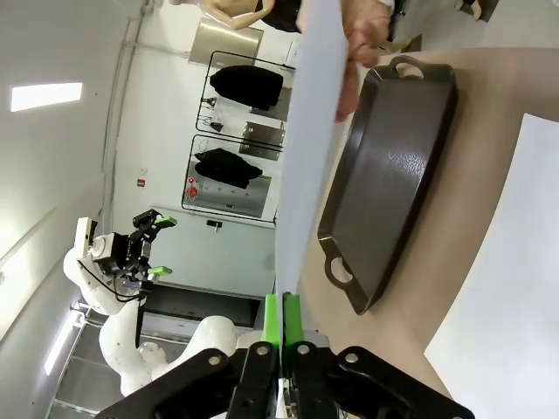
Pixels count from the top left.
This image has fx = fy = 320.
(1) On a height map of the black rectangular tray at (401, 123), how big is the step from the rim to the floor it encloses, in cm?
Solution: 2.3
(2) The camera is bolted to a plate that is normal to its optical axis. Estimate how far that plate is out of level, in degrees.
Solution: 77
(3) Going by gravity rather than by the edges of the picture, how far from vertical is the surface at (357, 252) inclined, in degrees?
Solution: 89
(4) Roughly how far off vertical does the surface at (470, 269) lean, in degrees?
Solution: 90
